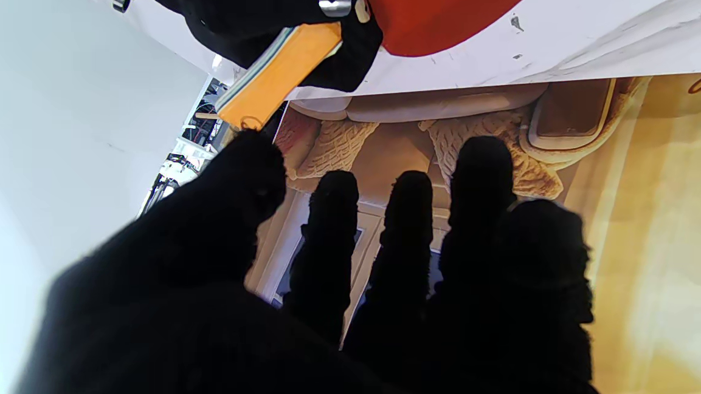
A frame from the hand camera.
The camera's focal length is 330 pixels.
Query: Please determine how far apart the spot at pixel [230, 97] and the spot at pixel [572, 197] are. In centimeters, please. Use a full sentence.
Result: The distance separating the spot at pixel [230, 97] and the spot at pixel [572, 197] is roughly 45.1 cm.
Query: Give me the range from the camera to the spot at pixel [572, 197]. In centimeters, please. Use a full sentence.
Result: The distance from the camera to the spot at pixel [572, 197] is 44.3 cm.
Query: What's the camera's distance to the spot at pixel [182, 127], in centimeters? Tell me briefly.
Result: The depth of the spot at pixel [182, 127] is 117.7 cm.
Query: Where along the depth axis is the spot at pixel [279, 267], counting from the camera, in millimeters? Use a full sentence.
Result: The distance from the camera to the spot at pixel [279, 267] is 885 mm.
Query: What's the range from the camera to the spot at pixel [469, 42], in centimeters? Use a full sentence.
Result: The range from the camera to the spot at pixel [469, 42] is 42.5 cm.
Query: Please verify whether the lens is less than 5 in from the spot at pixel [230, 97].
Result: No.
